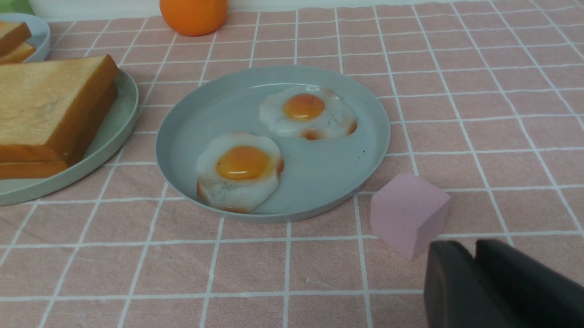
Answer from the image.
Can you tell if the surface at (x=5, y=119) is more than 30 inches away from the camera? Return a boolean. False
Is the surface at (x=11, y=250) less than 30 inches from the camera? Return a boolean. True
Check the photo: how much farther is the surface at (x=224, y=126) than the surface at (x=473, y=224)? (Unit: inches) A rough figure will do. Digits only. 3
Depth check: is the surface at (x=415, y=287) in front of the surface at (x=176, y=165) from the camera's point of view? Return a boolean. True
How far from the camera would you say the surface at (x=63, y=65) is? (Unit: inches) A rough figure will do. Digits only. 14
